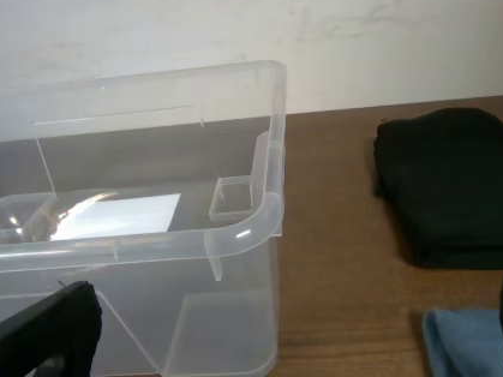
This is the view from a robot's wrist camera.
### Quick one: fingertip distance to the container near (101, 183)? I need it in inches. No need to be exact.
18

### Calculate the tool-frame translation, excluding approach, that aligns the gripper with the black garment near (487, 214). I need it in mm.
right: 168; down: 104

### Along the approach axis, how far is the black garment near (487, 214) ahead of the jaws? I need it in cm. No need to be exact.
20

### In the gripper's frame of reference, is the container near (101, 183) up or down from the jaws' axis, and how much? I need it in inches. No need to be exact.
down: 6

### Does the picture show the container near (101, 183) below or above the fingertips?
above

